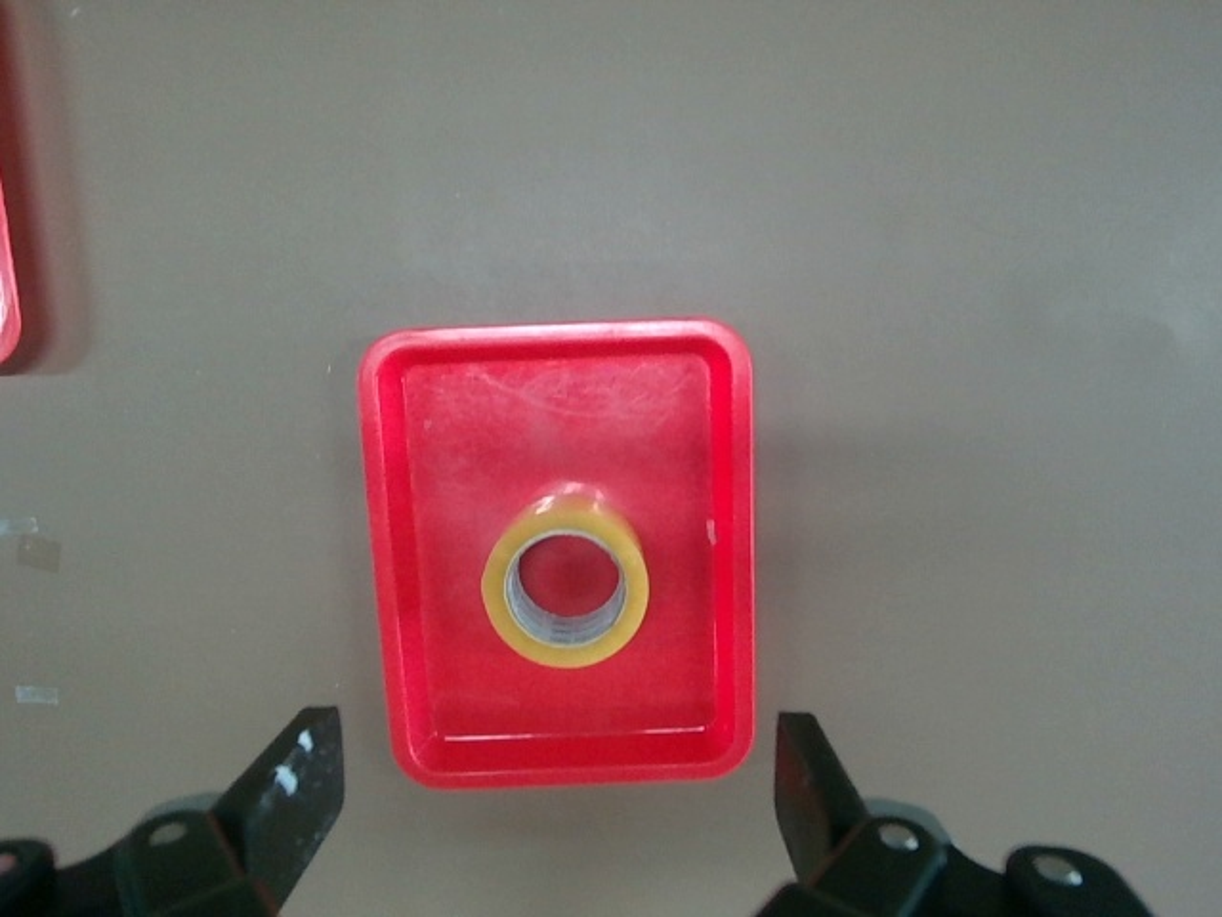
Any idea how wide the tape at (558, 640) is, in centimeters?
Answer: I'd put it at 11.5 cm.
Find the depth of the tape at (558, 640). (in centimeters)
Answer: The camera is 51.0 cm from the tape at (558, 640).
